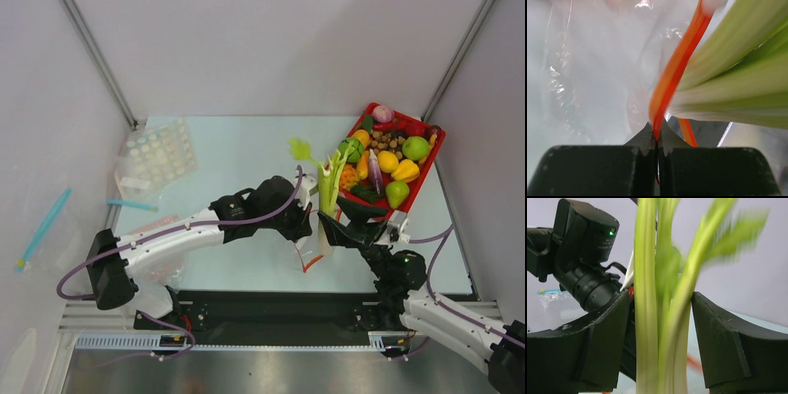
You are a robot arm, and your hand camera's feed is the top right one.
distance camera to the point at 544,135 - 28 centimetres
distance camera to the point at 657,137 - 9 centimetres
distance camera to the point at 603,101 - 31 centimetres
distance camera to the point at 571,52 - 30 centimetres
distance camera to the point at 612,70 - 32 centimetres
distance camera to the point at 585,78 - 30 centimetres
